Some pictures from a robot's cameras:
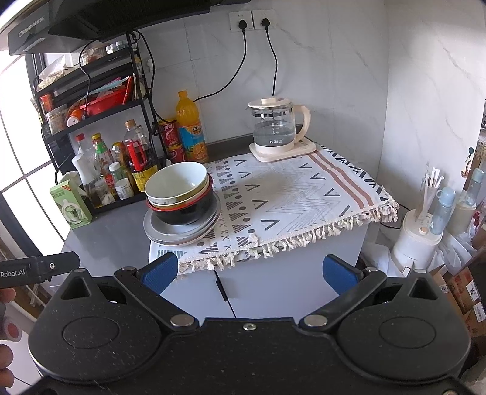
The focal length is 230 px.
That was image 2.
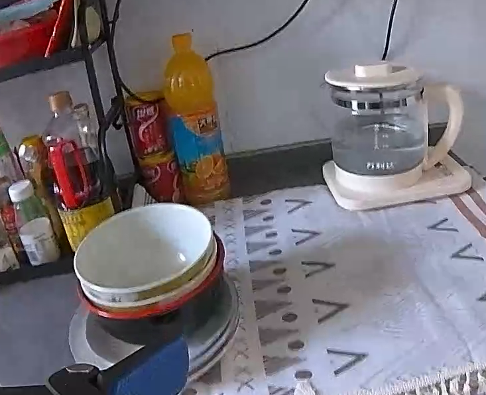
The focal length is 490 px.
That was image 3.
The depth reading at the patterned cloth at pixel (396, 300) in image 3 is 54 cm.
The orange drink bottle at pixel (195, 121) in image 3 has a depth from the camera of 75 cm.
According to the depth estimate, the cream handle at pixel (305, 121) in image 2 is 73 cm from the camera.
